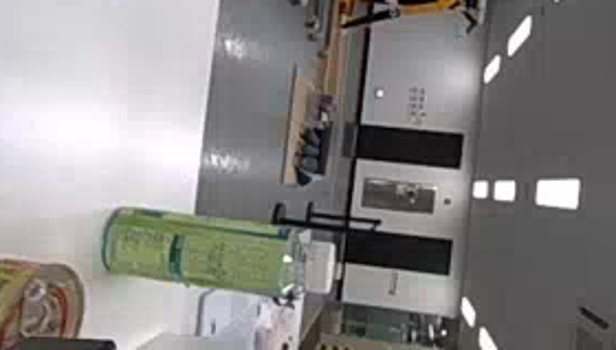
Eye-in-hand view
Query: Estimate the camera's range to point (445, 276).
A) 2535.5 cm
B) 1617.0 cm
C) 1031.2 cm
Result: C
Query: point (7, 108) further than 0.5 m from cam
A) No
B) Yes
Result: A
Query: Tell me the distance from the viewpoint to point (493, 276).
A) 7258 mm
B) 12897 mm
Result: A
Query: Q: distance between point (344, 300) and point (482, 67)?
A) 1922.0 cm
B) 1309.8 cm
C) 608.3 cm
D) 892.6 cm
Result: C
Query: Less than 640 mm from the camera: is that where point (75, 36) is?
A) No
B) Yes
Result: B
